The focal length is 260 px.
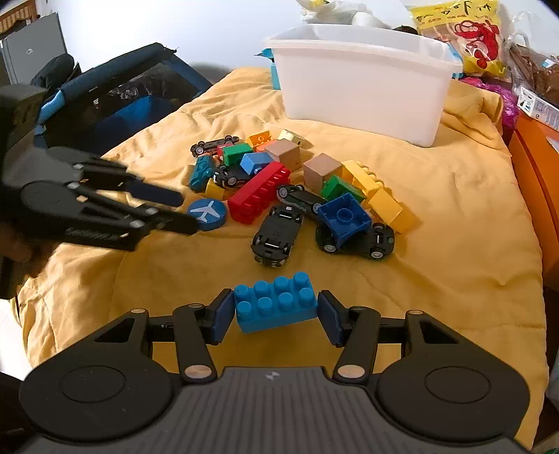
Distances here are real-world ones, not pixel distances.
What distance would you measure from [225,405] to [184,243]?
0.201 metres

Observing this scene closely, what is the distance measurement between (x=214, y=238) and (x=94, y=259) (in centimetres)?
13.1

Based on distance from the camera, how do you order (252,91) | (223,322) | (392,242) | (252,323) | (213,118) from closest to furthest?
(223,322) < (252,323) < (392,242) < (213,118) < (252,91)

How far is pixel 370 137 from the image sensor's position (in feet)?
1.080

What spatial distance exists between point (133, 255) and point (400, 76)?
360mm

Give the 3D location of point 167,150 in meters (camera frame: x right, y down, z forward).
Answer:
(-0.164, -0.126, 0.348)

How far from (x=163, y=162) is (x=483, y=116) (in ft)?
1.571

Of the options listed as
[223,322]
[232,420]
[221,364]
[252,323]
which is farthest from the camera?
[221,364]

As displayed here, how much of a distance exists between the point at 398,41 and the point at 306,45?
20.3 centimetres

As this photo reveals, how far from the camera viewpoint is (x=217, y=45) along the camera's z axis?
0.826 metres

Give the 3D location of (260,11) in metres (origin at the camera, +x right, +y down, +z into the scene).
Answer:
(-0.060, -0.768, 0.645)

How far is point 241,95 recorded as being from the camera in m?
0.470

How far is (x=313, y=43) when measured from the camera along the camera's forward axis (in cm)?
25.6

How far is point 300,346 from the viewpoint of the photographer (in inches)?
6.21

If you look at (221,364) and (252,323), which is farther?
(221,364)

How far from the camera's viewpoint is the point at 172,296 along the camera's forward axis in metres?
0.193

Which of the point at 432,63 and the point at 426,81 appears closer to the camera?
the point at 432,63

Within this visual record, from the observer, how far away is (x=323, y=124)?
35.7 centimetres

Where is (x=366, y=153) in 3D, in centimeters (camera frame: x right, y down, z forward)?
(11.2, -10.2, 30.3)

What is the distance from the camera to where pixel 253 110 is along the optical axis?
404mm

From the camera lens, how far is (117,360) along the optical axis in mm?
53

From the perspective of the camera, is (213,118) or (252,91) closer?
(213,118)

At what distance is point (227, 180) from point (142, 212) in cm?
11.8
